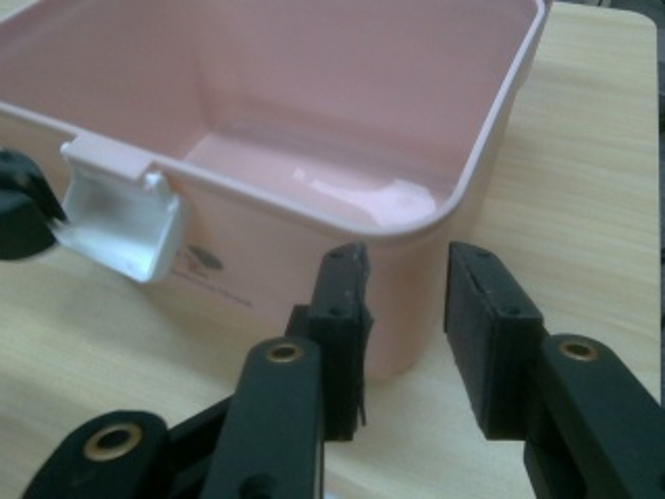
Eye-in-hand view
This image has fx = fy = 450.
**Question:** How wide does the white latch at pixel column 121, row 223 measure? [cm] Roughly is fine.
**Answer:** 5 cm

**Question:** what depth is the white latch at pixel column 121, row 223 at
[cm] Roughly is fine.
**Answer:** 16 cm

